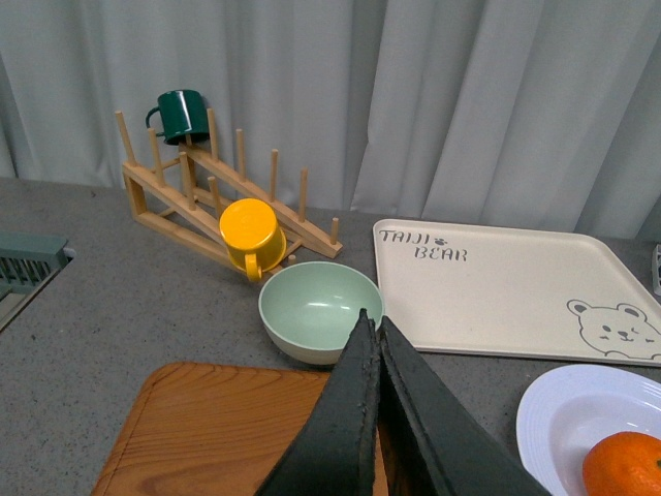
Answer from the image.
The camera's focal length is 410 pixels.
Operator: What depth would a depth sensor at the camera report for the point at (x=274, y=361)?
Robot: 45.1 centimetres
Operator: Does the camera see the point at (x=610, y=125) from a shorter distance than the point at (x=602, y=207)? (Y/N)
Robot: Y
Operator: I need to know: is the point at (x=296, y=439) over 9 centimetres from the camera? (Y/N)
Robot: N
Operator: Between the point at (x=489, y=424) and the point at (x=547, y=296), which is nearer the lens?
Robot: the point at (x=489, y=424)
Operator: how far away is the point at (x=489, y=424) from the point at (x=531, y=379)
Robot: 8.7 centimetres
